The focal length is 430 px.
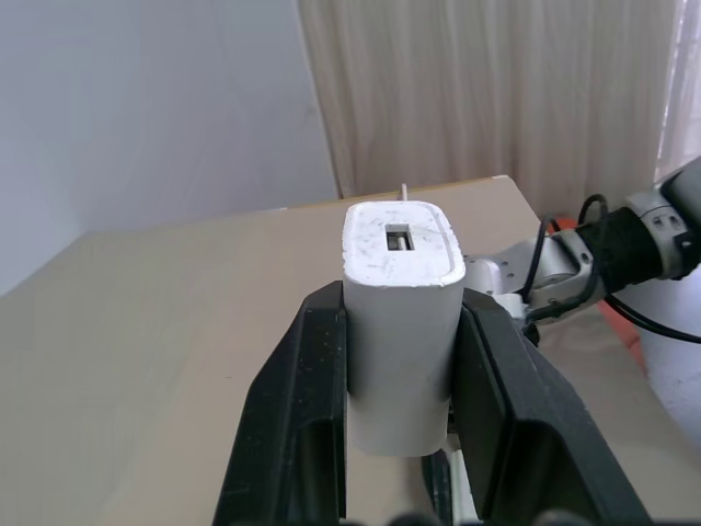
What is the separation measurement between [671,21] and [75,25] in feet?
5.623

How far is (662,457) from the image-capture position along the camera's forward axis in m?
0.261

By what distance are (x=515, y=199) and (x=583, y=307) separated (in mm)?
318

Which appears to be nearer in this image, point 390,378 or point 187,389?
point 390,378

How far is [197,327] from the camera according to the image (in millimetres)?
469

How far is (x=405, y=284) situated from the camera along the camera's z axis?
0.244 ft

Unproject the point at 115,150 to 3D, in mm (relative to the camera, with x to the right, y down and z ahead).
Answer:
(-475, -232, 867)

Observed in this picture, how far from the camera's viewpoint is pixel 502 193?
25.26 inches

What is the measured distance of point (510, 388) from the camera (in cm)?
6.4

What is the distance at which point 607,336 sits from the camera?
1.150ft

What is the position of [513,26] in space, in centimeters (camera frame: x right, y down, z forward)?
(52.7, -77.3, 138.3)

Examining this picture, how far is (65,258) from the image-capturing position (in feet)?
2.497

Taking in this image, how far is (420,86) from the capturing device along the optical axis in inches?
58.29

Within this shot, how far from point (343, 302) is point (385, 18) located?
1511mm

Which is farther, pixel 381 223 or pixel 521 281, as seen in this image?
pixel 521 281

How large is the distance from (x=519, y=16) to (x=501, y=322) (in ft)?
5.271

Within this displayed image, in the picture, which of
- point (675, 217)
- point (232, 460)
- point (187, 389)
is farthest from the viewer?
point (187, 389)

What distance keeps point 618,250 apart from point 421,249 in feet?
0.929

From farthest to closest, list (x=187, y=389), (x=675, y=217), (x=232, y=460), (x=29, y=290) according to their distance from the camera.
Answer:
1. (x=29, y=290)
2. (x=187, y=389)
3. (x=675, y=217)
4. (x=232, y=460)

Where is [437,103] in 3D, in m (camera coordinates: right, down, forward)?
(0.306, -0.568, 1.511)

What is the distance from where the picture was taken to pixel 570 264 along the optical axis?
1.042 ft
